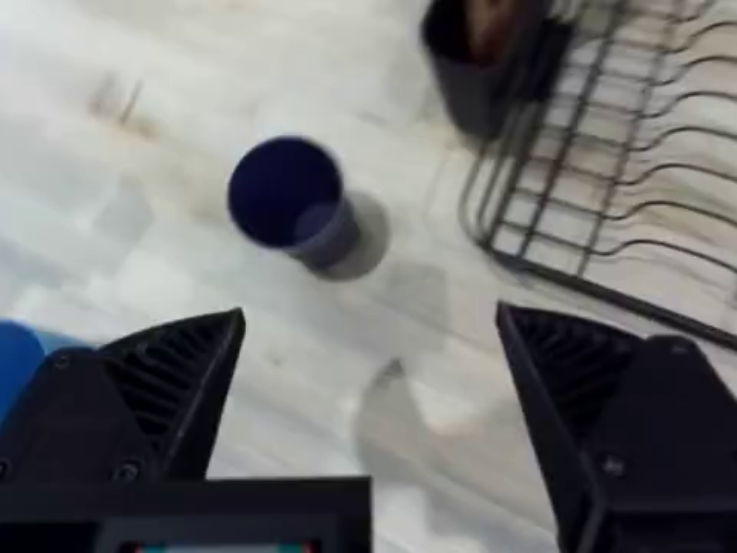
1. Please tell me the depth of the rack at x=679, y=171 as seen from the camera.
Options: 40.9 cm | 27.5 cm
40.9 cm
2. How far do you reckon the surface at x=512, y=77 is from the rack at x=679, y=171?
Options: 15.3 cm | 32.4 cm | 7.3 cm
15.3 cm
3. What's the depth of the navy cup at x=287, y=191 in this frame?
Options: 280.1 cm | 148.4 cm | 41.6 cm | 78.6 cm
41.6 cm
